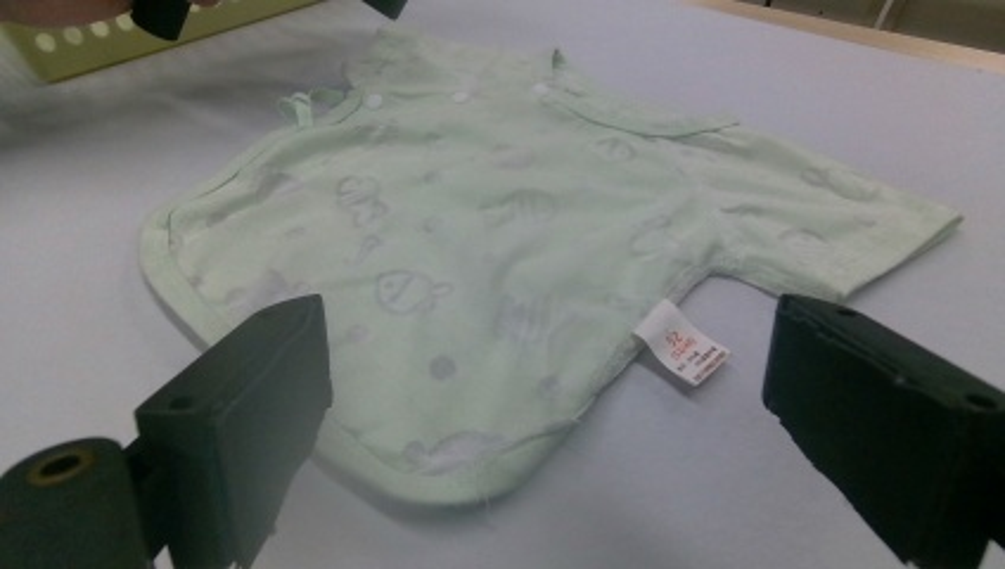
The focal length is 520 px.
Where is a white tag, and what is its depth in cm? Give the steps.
Pixel: (688, 352)
Endpoints: (649, 316), (711, 371)
Apparent size = √((711 - 649)² + (371 - 316)²) = 83 px
Real size ≈ 2.6 cm
Distance = focal length · real size / apparent size = 520 · 2.6 / 83 = 16.3 cm
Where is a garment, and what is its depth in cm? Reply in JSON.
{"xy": [494, 207], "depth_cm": 22.1}
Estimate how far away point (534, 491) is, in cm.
13.8
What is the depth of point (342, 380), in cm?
16.4
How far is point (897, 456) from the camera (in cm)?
6.9
